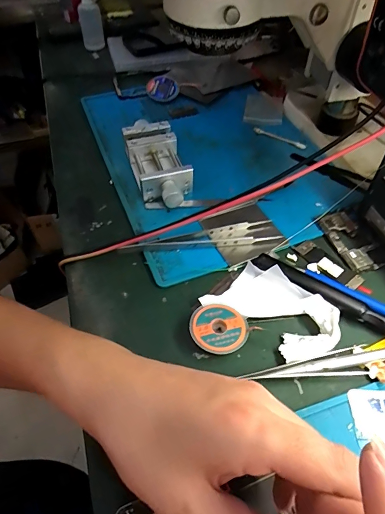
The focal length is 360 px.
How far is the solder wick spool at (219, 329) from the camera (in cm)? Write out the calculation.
Endpoints: (189, 329), (248, 329)
Real size ≈ 4.8 cm
Size in the image = 248 - 189 = 59 px
Distance = focal length · real size / size in the image = 360 · 4.8 / 59 = 29.3 cm
